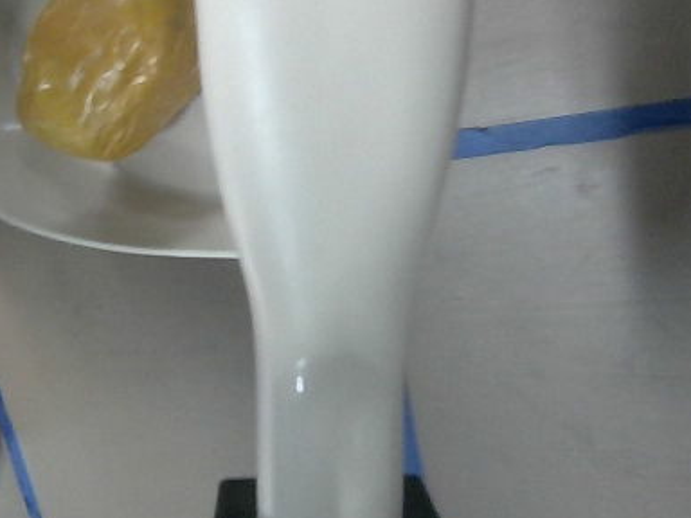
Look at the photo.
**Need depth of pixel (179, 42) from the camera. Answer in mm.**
269 millimetres

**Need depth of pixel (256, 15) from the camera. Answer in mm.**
123 millimetres

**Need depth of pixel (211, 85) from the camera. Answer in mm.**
132 millimetres

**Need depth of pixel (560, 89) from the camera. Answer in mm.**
272 millimetres

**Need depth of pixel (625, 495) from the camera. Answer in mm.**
319 millimetres

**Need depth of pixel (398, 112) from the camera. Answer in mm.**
125 millimetres

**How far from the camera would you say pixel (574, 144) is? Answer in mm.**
278 millimetres

